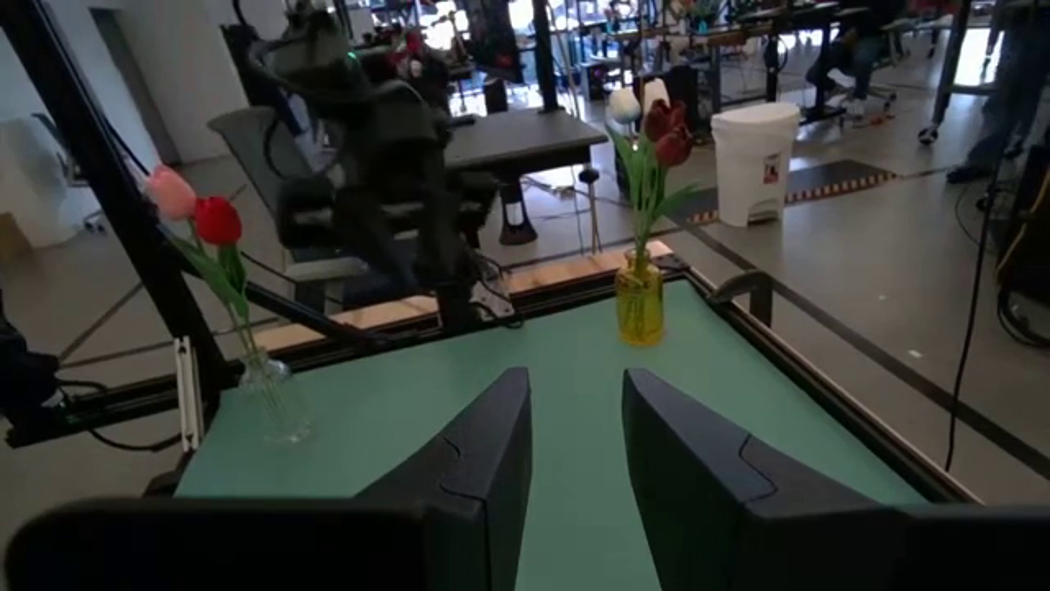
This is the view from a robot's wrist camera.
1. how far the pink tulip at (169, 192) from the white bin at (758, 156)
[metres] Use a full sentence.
From the pink tulip to the white bin it is 2.94 m.
